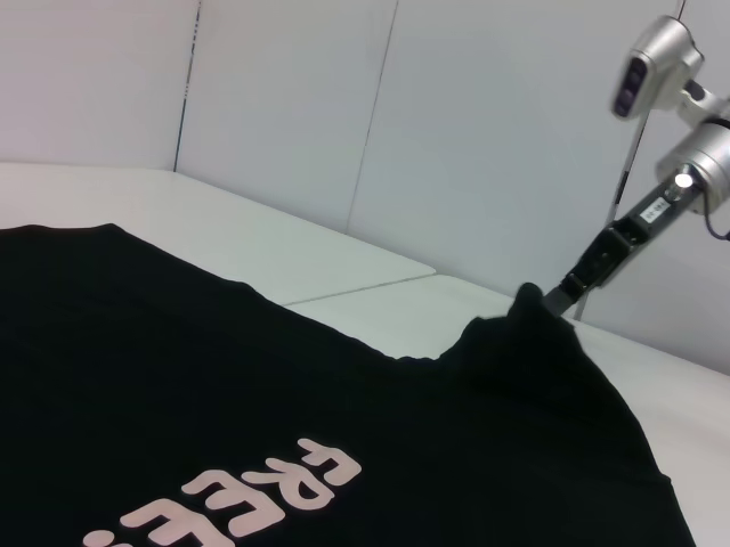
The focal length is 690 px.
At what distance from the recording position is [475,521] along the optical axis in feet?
1.301

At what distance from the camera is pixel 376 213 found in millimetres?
1034

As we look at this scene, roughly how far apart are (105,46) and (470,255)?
62.3cm

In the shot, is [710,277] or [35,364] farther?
[710,277]

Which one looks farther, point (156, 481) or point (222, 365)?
point (222, 365)

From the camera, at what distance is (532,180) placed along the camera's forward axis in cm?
90.8

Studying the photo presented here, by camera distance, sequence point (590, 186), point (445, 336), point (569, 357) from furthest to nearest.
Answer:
point (590, 186)
point (445, 336)
point (569, 357)

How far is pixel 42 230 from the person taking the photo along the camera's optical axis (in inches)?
28.32

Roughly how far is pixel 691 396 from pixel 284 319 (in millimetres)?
418

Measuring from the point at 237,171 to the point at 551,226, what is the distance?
1.738ft

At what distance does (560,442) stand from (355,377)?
160 millimetres

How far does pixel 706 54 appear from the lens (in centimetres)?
78.6

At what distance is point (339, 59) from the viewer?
1032mm

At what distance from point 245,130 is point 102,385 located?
756 mm

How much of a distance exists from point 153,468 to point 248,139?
0.833 m

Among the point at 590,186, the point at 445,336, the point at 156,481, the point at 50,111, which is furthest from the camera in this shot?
the point at 50,111

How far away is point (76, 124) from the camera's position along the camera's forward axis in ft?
3.449

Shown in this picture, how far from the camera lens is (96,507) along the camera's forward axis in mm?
336

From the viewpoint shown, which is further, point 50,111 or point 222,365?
point 50,111

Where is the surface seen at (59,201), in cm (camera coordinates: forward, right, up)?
(86.9, -36.8, 9.5)

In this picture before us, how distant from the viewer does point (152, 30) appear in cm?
109.3

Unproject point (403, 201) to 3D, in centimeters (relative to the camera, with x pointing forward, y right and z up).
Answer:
(100.9, 6.7, 11.2)

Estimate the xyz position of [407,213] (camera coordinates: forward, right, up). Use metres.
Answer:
(1.008, 0.074, 0.094)
